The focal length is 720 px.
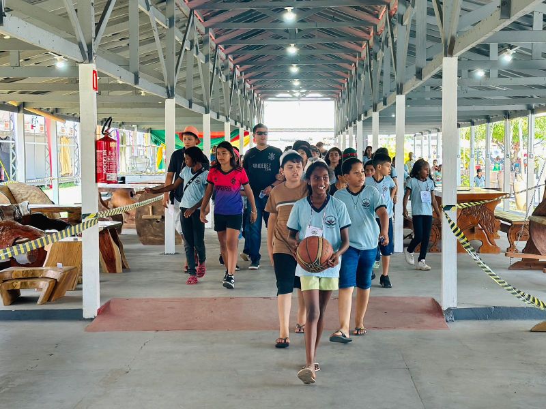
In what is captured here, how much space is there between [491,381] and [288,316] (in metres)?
1.66

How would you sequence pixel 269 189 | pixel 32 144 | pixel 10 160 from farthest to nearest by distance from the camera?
1. pixel 32 144
2. pixel 10 160
3. pixel 269 189

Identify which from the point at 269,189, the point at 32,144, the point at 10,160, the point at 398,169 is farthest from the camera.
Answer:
the point at 32,144

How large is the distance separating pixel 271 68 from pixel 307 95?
18.0 m

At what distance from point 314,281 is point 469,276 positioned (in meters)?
4.51

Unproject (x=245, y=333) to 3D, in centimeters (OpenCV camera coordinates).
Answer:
(-25, 115, 641)

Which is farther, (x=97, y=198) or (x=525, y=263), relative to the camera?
(x=525, y=263)

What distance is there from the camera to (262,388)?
4.82 m

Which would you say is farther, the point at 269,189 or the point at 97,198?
the point at 269,189

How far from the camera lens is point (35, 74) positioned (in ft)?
34.7

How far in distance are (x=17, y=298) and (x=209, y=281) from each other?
2260mm

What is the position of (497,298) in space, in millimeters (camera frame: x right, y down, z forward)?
(2321, 979, 7449)

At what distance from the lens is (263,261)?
34.7 feet

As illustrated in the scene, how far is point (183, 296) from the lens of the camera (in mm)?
7766

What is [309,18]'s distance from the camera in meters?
19.3

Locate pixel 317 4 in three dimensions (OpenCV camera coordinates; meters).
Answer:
(0.82, -3.69, 13.27)

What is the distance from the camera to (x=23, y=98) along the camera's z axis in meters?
14.2

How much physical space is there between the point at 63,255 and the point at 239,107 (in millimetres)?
16883

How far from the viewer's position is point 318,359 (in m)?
5.51

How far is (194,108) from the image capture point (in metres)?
14.4

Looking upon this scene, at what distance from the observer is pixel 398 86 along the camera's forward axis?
11.3m

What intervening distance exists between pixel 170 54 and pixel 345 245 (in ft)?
25.2
